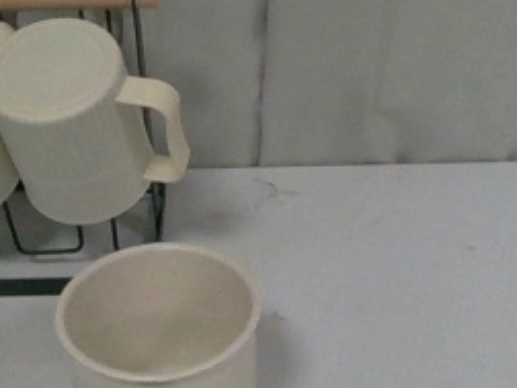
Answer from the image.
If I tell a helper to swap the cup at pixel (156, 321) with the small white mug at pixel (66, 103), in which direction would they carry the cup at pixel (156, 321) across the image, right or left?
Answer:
left
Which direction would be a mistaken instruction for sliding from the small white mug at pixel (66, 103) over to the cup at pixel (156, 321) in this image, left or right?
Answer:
left
